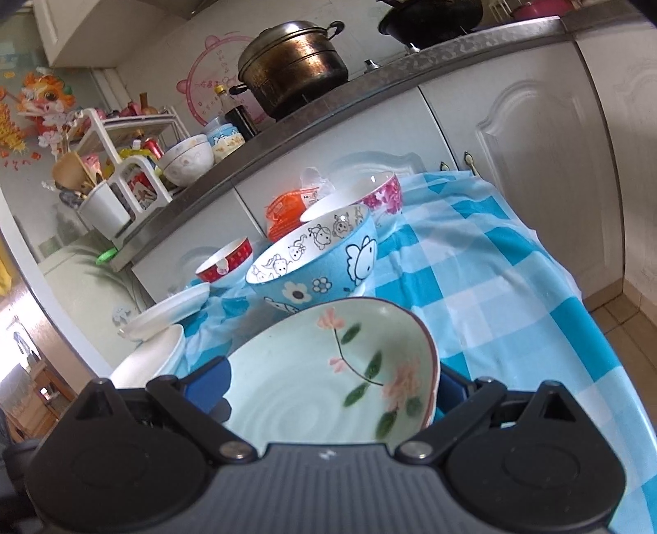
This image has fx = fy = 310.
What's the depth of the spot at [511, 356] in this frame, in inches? 4.9
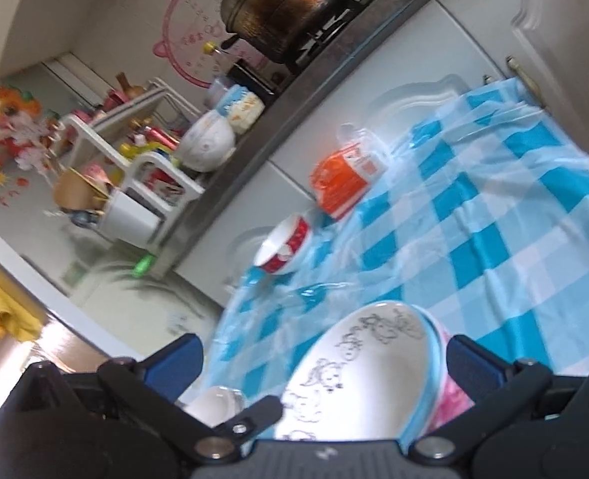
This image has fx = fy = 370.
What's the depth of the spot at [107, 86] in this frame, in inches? 42.5
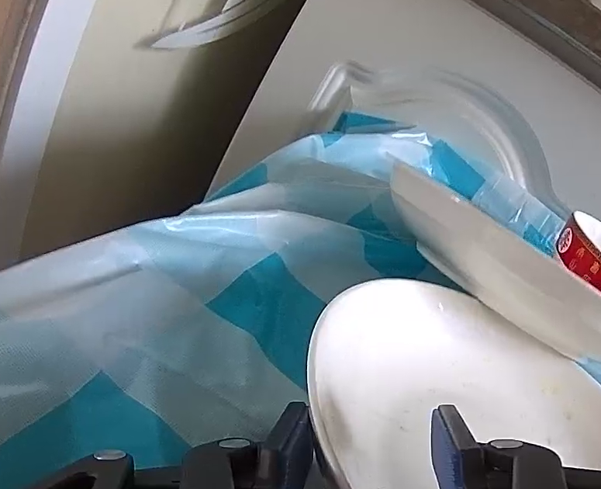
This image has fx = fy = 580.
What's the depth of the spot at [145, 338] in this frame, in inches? 6.1
